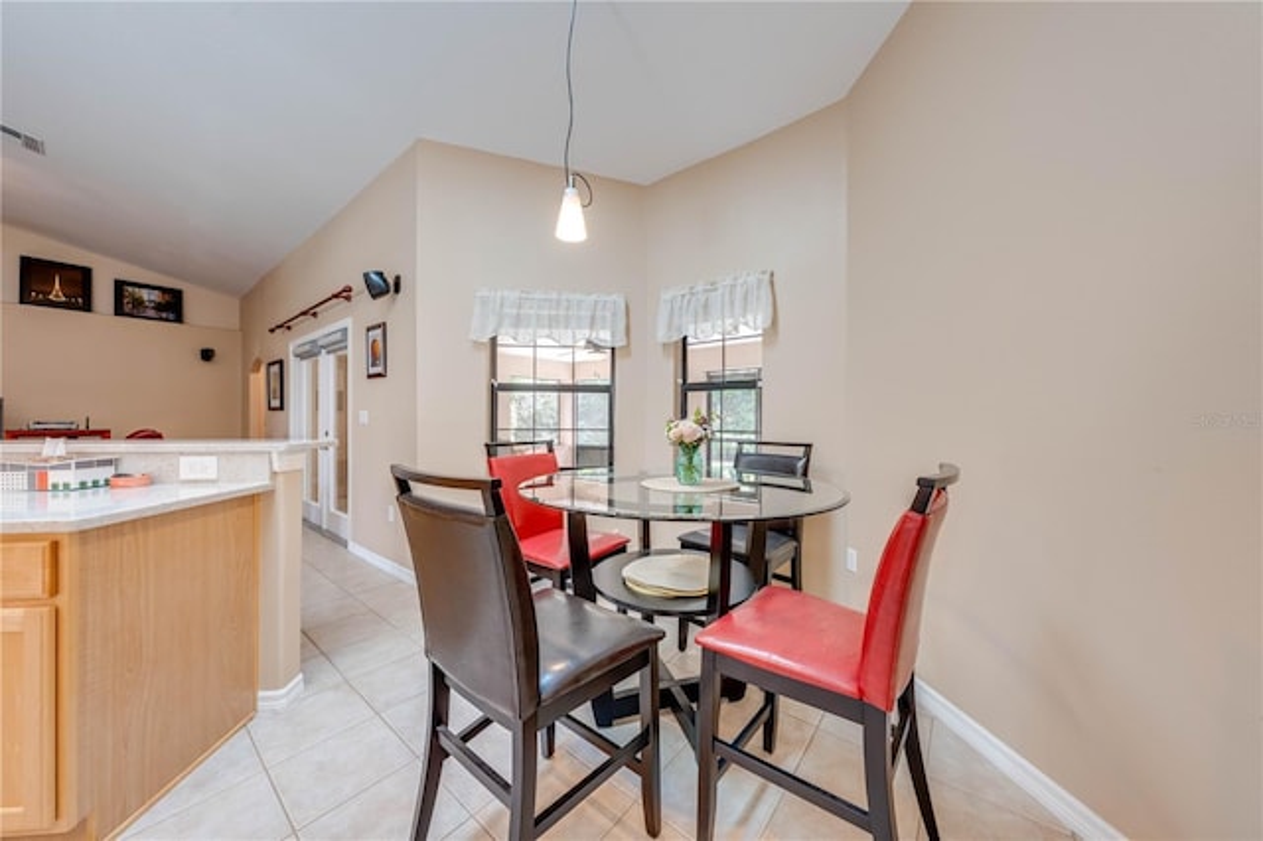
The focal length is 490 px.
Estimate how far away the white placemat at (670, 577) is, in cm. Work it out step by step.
Edge pixels: (621, 576), (709, 571)
Actual span ≈ 33.7 cm
Apparent span = √((709 - 621)² + (576 - 571)²) = 88 px
Distance from the camera = focal length · actual span / apparent span = 490 · 33.7 / 88 = 187.6 cm
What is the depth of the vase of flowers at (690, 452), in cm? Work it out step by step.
Edge pixels: (686, 418), (698, 485)
Actual span ≈ 27.3 cm
Apparent span = √((698 - 686)² + (485 - 418)²) = 68 px
Distance from the camera = focal length · actual span / apparent span = 490 · 27.3 / 68 = 196.7 cm
